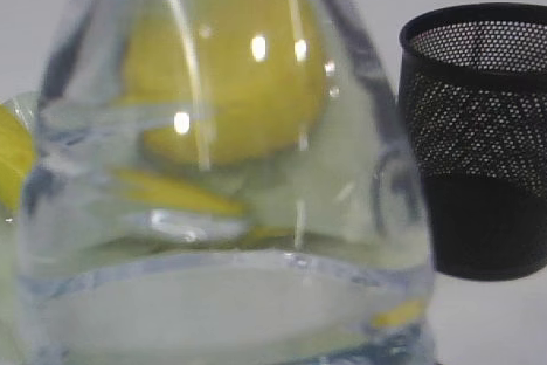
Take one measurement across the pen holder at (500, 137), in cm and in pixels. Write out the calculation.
Physical size ≈ 13.1 cm
Opposite edges: (495, 4), (495, 280)
Size in the image = 280 - 4 = 276 px
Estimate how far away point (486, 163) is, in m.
0.249
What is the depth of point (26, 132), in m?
0.322
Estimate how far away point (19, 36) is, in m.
0.623
